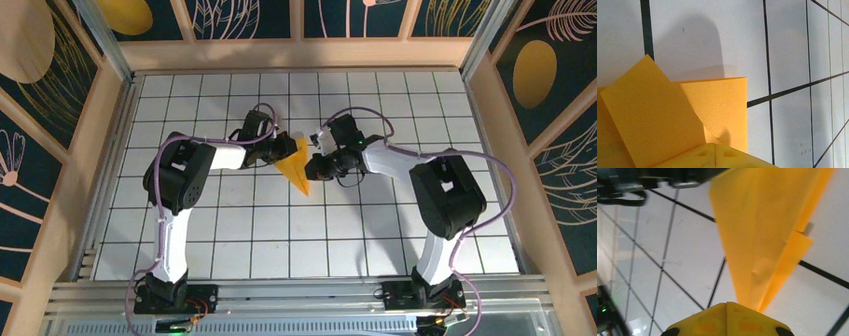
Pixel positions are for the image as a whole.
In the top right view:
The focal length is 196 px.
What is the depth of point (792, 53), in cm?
18.5
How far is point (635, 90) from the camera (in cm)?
6.6
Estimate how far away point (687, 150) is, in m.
0.081
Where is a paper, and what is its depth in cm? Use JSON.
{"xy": [651, 111], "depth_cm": 7.0}
